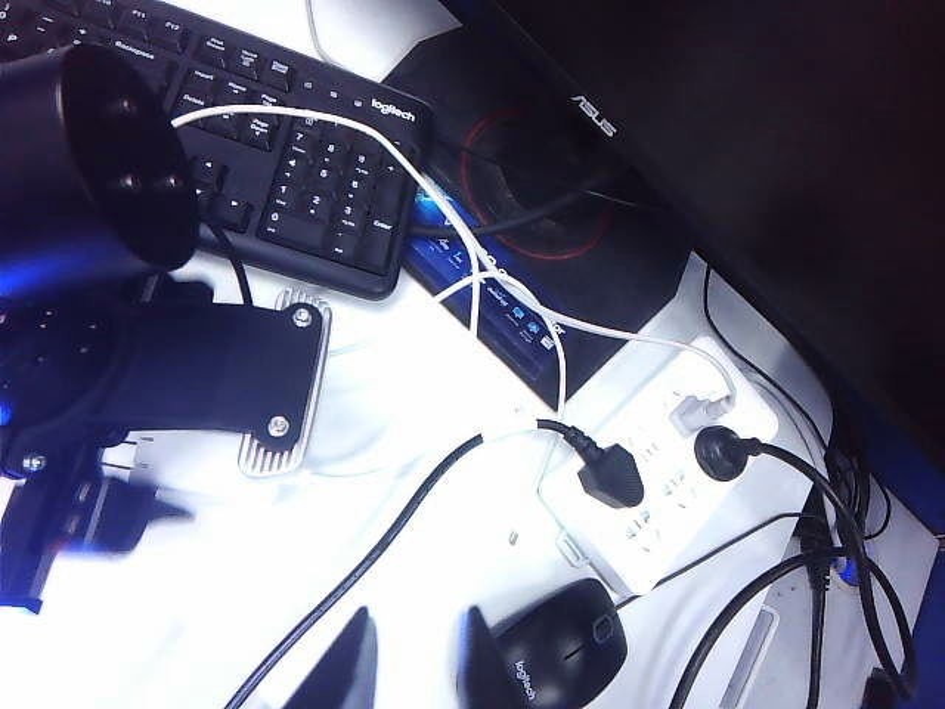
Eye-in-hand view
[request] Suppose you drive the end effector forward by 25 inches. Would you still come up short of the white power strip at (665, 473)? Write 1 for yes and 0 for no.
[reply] 0
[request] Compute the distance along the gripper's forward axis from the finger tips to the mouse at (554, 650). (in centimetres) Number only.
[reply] 17.0
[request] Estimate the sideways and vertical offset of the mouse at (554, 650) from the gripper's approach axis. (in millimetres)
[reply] 46 right; 253 down
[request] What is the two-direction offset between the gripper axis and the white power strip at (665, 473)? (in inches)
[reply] 4.8 right; 8.4 down
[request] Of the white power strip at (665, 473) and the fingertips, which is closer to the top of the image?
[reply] the white power strip at (665, 473)
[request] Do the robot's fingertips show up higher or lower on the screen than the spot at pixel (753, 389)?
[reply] lower
